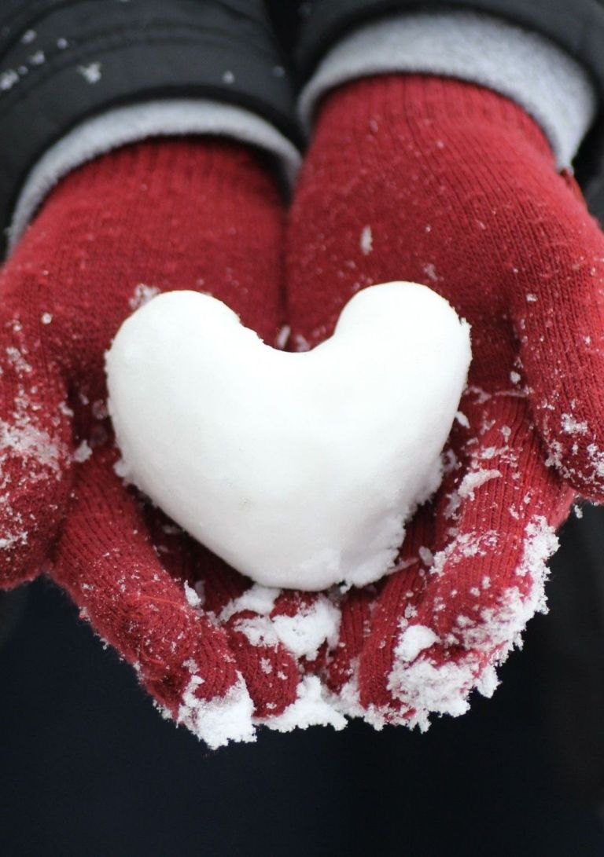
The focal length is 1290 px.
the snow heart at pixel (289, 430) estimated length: 4.1 in
